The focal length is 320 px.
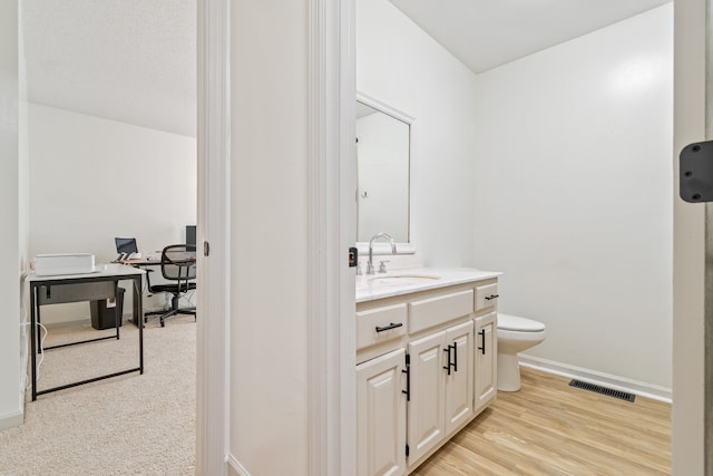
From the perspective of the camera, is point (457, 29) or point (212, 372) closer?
point (212, 372)

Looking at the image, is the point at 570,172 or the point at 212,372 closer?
the point at 212,372

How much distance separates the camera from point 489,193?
2885mm

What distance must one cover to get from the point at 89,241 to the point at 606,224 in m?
5.28

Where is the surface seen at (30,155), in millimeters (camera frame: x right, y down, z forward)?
(-3561, -901, 3551)

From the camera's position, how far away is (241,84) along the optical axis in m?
1.26

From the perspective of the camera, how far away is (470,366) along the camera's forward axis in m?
1.69

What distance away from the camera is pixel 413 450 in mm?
1316

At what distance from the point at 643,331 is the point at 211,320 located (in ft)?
8.66

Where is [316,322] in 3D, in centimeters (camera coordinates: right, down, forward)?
(-11, 23, 89)

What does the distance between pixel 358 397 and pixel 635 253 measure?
2.22m

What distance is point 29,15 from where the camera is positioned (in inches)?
87.7

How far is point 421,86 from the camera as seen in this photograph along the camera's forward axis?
94.2 inches

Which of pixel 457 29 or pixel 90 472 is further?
pixel 457 29

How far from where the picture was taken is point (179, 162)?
15.4 feet

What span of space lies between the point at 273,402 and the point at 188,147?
4684 millimetres

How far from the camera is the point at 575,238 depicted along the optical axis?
95.5 inches

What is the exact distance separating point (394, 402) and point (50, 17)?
3.29m

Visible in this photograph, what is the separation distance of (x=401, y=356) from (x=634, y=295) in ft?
6.34

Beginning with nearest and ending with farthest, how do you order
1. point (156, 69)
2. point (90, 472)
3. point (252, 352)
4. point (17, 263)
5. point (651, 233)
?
point (252, 352) < point (90, 472) < point (17, 263) < point (651, 233) < point (156, 69)

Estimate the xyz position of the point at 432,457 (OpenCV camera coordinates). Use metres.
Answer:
(0.36, 1.04, 1.53)

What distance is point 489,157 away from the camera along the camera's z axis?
2887 mm

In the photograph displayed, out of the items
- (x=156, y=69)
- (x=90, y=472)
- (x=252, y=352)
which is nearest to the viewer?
(x=252, y=352)
